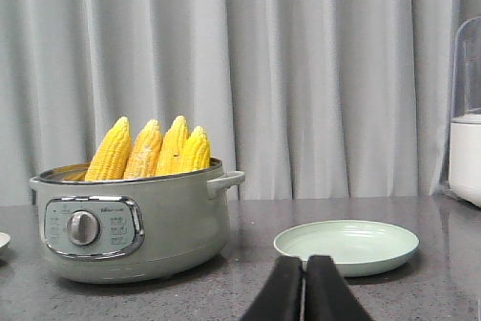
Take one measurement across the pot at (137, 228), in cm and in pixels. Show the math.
Actual size ≈ 12.2 cm
Edge pixels: (136, 179), (140, 280)
Apparent size = √((140 − 136)² + (280 − 179)²) = 101 px
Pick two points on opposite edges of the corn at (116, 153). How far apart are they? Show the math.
Actual size ≈ 4.3 cm
Edge pixels: (99, 146), (127, 158)
Apparent size = √((127 − 99)² + (158 − 146)²) = 30 px
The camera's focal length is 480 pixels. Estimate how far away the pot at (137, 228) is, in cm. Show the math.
Distance = focal length × actual size ÷ apparent size = 480 × 12.2 ÷ 101 = 58.0 cm
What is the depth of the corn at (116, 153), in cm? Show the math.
Distance = focal length × actual size ÷ apparent size = 480 × 4.3 ÷ 30 = 68.8 cm
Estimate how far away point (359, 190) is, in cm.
107.5
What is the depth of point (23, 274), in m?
0.649
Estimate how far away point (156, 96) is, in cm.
103.1
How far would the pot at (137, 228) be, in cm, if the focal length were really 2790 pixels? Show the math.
Distance = focal length × actual size ÷ apparent size = 2790 × 12.2 ÷ 101 = 337.0 cm
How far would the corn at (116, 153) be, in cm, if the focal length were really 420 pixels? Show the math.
Distance = focal length × actual size ÷ apparent size = 420 × 4.3 ÷ 30 = 60.2 cm
